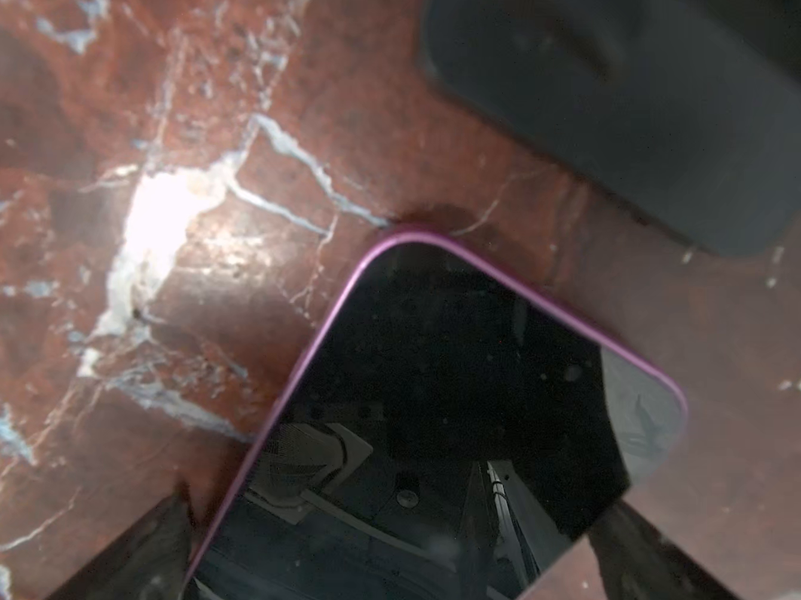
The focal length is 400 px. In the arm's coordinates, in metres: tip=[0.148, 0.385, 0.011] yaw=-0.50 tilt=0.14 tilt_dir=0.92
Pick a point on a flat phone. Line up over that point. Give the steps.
Flat phone: at (449, 388)
Going straight down, the gripper lands at: (391, 514)
Offset right in the image ~ 0.010 m
Offset up in the image ~ 0.035 m
Image right, in the arm's axes = (cos(yaw), sin(yaw)) = (cos(-0.50), sin(-0.50)) = (0.878, -0.479)
Image up, in the arm's axes = (-sin(yaw), cos(yaw)) = (0.479, 0.878)
Move = offset right * image right + offset up * image up = 0.010 * (0.878, -0.479) + 0.035 * (0.479, 0.878) = (0.026, 0.026) m
Target = tip + move = (0.148, 0.385) + (0.026, 0.026) = (0.174, 0.411) m
Distance to move = sqrt(0.026**2 + 0.026**2) = 0.037 m
Lined up to begin with (within 0.02 m)? 0.037 >= 0.02, so no
